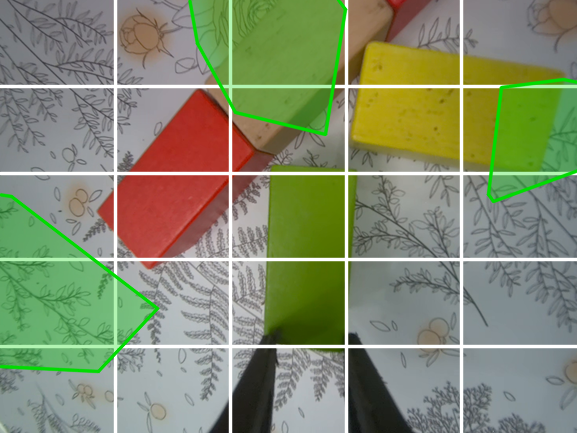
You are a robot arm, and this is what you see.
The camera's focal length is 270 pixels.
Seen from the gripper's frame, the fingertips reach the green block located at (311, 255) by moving 0.1 centimetres right, 3.2 centimetres up and 0.9 centimetres forward.
